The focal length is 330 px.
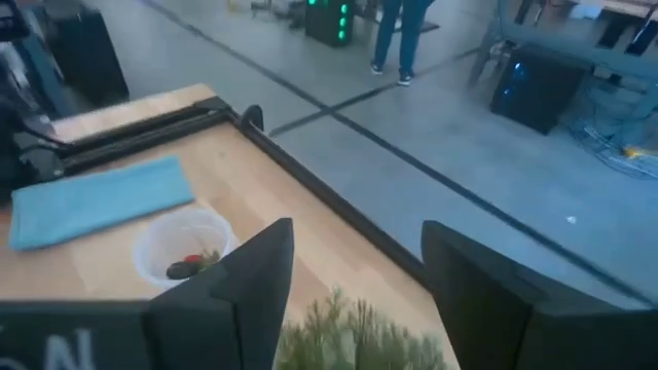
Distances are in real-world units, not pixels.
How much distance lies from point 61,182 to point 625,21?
309.3 centimetres

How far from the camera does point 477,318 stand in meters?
0.073

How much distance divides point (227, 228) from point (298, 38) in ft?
10.838

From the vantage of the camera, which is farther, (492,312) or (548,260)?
(548,260)

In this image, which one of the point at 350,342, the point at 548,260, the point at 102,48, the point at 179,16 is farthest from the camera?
the point at 179,16

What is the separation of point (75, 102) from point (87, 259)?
6.513ft

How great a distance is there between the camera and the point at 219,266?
0.236ft

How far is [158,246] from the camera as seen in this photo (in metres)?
0.414

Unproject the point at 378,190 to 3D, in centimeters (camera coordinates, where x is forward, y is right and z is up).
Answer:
(184.5, 27.6, -3.8)

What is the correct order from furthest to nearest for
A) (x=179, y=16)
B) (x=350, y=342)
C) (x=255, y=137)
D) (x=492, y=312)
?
(x=179, y=16) → (x=255, y=137) → (x=350, y=342) → (x=492, y=312)

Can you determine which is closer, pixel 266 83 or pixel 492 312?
pixel 492 312

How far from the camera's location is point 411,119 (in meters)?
2.444

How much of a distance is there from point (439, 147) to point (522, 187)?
1.812 ft

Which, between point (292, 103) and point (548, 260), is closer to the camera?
point (548, 260)

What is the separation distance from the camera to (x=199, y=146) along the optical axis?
0.632 m

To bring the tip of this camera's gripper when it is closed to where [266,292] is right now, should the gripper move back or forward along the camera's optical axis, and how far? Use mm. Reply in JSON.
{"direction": "back", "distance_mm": 33}

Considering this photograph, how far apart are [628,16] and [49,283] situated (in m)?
3.130

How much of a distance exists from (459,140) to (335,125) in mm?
861

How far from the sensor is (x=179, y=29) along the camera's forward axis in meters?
3.133

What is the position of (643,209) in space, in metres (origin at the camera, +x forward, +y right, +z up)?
(1.930, 1.843, -0.149)

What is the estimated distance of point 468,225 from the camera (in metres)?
1.713

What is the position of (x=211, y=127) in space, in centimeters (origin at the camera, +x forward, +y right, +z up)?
(68.0, -24.2, 11.5)

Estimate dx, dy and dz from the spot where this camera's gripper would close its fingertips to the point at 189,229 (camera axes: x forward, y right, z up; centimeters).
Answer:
(31.4, -18.8, -4.0)

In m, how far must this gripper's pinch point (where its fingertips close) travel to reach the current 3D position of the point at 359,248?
0.396

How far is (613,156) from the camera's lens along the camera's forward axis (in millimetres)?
2309

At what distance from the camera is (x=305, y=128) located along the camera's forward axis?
2.212 metres

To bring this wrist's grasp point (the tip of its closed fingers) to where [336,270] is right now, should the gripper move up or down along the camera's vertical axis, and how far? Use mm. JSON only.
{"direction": "down", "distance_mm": 103}
